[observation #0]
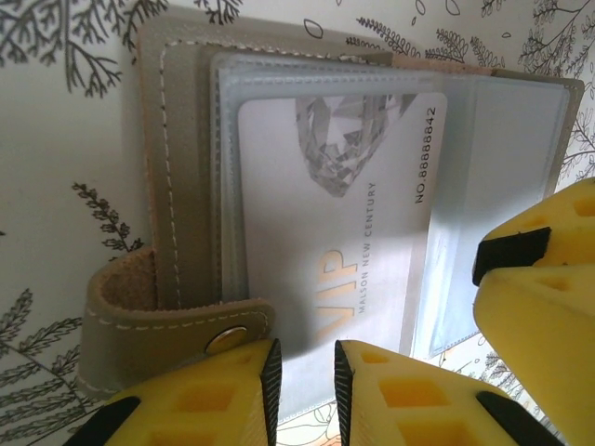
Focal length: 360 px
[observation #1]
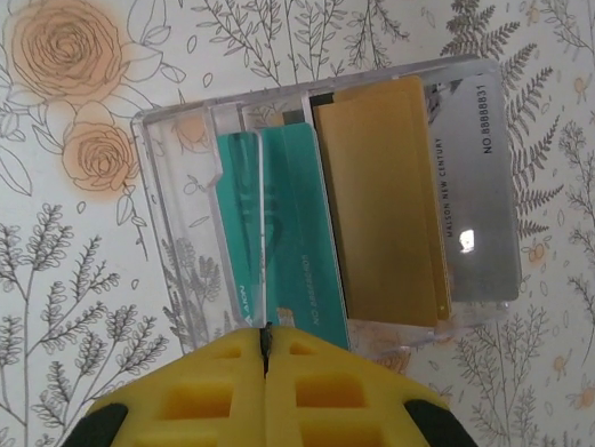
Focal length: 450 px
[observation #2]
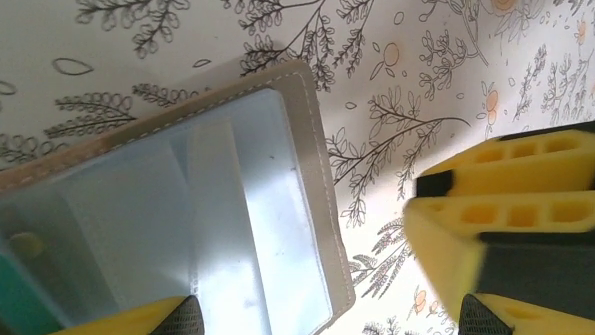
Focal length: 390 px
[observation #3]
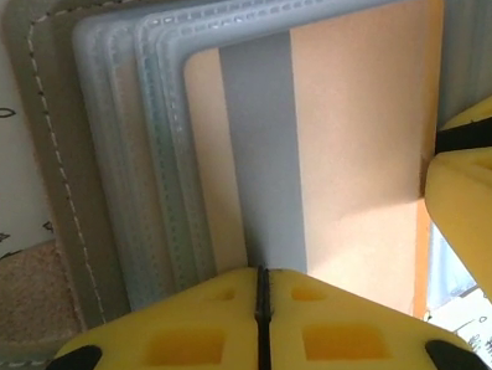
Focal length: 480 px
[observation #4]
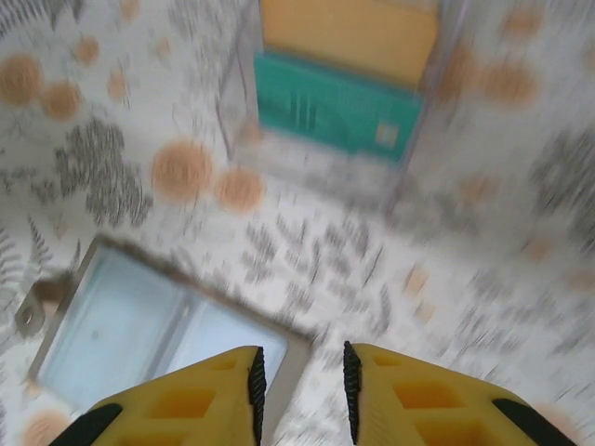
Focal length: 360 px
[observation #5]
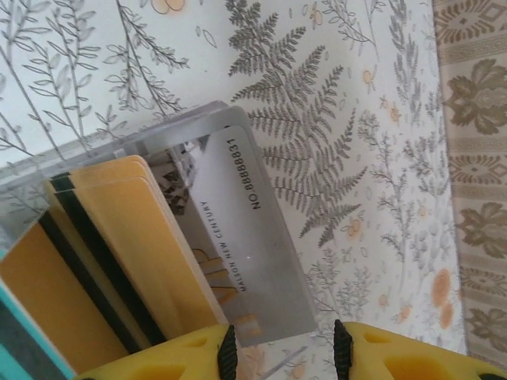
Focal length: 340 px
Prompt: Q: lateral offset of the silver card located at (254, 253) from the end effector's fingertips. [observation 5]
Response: left 11 mm

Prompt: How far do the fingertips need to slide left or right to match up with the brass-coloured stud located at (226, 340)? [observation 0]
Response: left 18 mm

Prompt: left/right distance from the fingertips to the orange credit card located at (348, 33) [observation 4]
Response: right 23 mm

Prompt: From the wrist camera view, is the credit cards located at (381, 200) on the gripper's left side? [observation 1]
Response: no

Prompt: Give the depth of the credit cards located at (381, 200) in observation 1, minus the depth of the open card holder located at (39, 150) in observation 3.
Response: 87 mm

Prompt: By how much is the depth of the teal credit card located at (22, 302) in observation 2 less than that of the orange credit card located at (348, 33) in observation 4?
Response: 96 mm

